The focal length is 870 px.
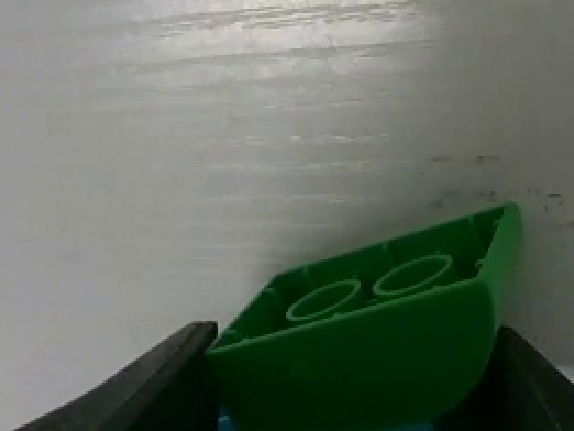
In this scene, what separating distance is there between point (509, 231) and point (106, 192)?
0.078 m

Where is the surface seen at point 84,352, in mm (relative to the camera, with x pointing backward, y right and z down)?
(-184, -42, 29)

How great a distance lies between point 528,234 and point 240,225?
0.171 ft

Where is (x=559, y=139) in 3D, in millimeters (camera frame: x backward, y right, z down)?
(-133, 43, -12)

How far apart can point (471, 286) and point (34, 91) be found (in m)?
0.095

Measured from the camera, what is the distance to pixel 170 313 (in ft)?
0.566

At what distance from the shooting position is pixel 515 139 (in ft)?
0.443

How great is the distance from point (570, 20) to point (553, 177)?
0.025m

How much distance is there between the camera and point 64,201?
172mm

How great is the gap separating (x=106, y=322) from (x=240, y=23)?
69 mm

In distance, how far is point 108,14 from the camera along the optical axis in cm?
15.5

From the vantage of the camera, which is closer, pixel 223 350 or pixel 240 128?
pixel 223 350

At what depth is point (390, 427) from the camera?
12.2 centimetres

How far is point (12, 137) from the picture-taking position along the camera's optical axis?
172 millimetres

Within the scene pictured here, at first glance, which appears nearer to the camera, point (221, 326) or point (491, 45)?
point (491, 45)

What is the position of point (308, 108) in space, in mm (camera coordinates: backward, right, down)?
(-147, 4, -18)

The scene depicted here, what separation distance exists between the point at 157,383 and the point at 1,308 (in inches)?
3.37

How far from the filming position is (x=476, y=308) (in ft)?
0.371

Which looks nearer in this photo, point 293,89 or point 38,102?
point 293,89

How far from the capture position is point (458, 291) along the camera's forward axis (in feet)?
0.371

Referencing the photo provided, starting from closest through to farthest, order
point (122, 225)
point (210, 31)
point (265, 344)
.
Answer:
point (265, 344) → point (210, 31) → point (122, 225)

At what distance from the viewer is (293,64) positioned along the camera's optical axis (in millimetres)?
145

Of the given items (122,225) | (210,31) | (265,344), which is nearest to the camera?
(265,344)
